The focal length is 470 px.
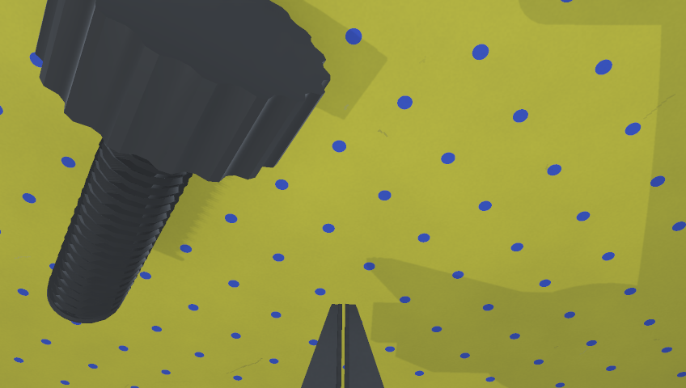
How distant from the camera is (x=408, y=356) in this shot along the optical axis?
18.7 cm

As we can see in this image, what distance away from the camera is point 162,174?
0.310 feet

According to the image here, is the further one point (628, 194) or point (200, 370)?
point (200, 370)

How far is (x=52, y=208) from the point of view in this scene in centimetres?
14.3

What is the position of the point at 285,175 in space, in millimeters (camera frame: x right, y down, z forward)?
(-16, -5, 134)

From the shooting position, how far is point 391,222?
0.472 ft

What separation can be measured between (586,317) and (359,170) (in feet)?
0.348

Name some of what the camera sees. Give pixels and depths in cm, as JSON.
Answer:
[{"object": "bolt", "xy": [168, 114], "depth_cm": 7.0}]

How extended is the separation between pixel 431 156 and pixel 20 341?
0.585ft

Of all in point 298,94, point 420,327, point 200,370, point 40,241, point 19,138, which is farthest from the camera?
point 200,370

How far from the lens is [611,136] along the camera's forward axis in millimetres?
124

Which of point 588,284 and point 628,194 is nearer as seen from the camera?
point 628,194

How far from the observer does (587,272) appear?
0.511 ft

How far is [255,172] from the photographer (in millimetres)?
86

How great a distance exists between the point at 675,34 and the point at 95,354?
22.2 cm

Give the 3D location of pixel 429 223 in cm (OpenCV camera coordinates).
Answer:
(2.7, 0.9, 14.4)

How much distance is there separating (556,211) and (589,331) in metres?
0.065

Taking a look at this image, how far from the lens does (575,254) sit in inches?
5.93
